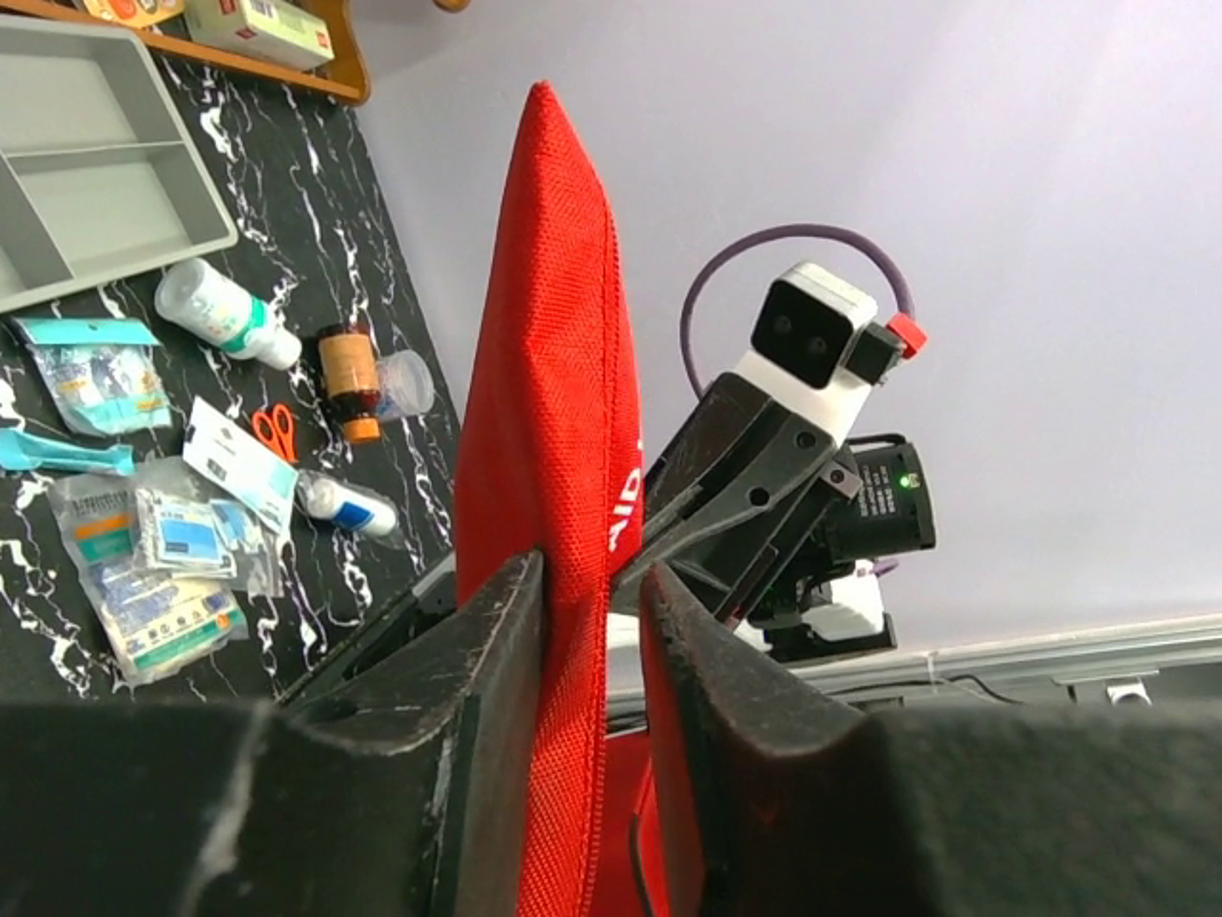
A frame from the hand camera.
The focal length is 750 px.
Ignore everything else; how wide is the white bottle located at (x=201, y=300) in cm? Just the number.
4.3
What's the overall length of the white bottle located at (x=201, y=300) in cm? Just the number.
10.2
For my depth test, please say which of the white bottle located at (x=201, y=300) and the red fabric located at (x=548, y=453) is the farther object.
white bottle
